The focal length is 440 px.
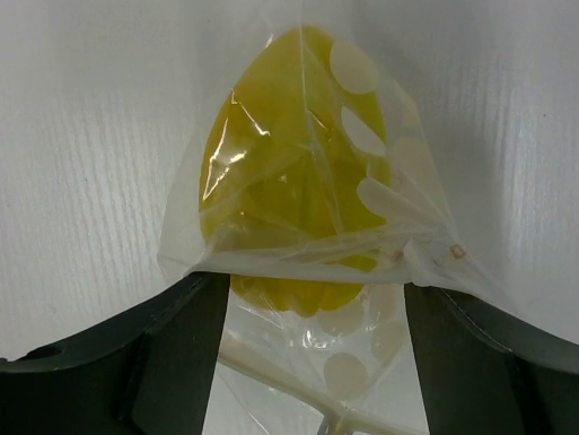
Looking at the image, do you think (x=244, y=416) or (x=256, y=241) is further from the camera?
(x=244, y=416)

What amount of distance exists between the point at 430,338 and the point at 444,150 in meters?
0.085

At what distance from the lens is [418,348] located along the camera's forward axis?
128 millimetres

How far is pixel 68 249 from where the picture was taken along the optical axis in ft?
0.648

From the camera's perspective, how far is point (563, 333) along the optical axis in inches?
7.35

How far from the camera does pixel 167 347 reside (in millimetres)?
95

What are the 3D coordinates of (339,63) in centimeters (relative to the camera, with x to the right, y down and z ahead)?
(1.5, -4.6, 13.2)

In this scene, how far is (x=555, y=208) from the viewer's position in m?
0.173

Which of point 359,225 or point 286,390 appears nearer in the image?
point 359,225

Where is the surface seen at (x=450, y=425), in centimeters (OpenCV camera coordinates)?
(3.6, 4.7, 9.7)

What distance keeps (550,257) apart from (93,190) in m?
0.194

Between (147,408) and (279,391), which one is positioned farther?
(279,391)

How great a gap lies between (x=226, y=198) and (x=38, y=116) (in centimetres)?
10.4

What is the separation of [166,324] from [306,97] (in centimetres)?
7.3

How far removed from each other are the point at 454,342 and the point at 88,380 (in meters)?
0.071

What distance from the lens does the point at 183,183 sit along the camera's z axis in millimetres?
185

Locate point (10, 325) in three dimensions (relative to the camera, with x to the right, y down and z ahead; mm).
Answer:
(-130, 51, 211)

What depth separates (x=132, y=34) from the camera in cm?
17.1

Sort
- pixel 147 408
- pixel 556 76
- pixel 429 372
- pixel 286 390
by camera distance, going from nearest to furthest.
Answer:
1. pixel 147 408
2. pixel 429 372
3. pixel 556 76
4. pixel 286 390

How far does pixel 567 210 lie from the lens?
0.172 meters

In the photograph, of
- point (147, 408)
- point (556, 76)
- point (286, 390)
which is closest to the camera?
point (147, 408)

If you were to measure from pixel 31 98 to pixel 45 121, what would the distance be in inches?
0.40

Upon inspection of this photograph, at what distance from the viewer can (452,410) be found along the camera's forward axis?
0.315 feet
